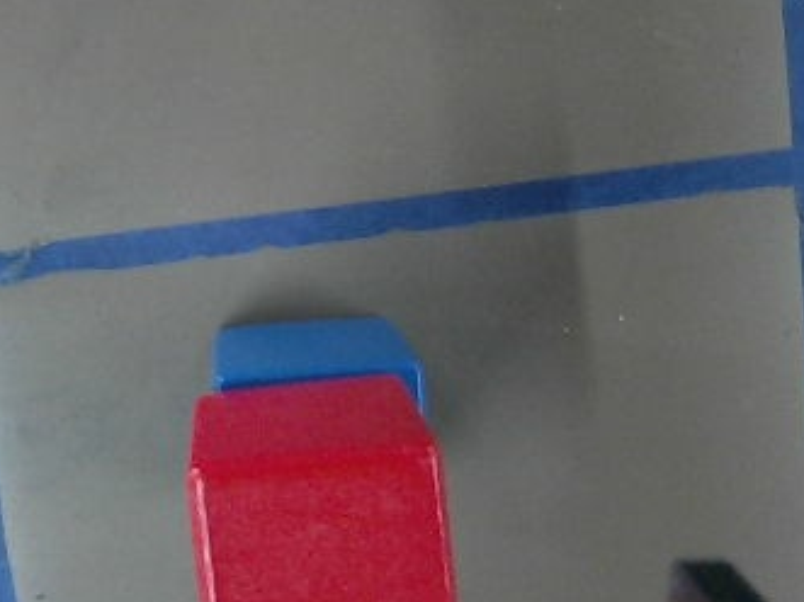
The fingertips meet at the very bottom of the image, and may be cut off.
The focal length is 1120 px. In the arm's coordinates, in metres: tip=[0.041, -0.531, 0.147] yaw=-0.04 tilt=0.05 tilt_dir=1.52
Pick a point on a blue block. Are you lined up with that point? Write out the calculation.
Blue block: at (265, 353)
Spot straight below the gripper: (300, 482)
Offset right in the picture ≈ -0.004 m
Offset up in the picture ≈ 0.012 m
Picture right, in the arm's axes = (cos(yaw), sin(yaw)) = (cos(-0.04), sin(-0.04)) = (0.999, -0.040)
Picture up, in the arm's axes = (-sin(yaw), cos(yaw)) = (0.040, 0.999)
Move = offset right * picture right + offset up * picture up = -0.004 * (0.999, -0.040) + 0.012 * (0.040, 0.999) = (-0.004, 0.012) m
New position = tip + move = (0.041, -0.531) + (-0.004, 0.012) = (0.037, -0.519) m
Length of the move = sqrt((-0.004)^2 + 0.012^2) = 0.013 m
Lined up (within 0.02 m)? 0.013 < 0.02, so yes
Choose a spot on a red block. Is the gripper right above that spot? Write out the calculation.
Red block: at (314, 476)
Spot straight below the gripper: (300, 482)
Offset right in the picture ≈ 0.003 m
Offset up in the picture ≈ 0.001 m
Picture right, in the arm's axes = (cos(yaw), sin(yaw)) = (cos(-0.04), sin(-0.04)) = (0.999, -0.040)
Picture up, in the arm's axes = (-sin(yaw), cos(yaw)) = (0.040, 0.999)
Move = offset right * picture right + offset up * picture up = 0.003 * (0.999, -0.040) + 0.001 * (0.040, 0.999) = (0.003, 0.001) m
New position = tip + move = (0.041, -0.531) + (0.003, 0.001) = (0.044, -0.530) m
Length of the move = sqrt(0.003^2 + 0.001^2) = 0.003 m
Lined up (within 0.02 m)? 0.003 < 0.02, so yes
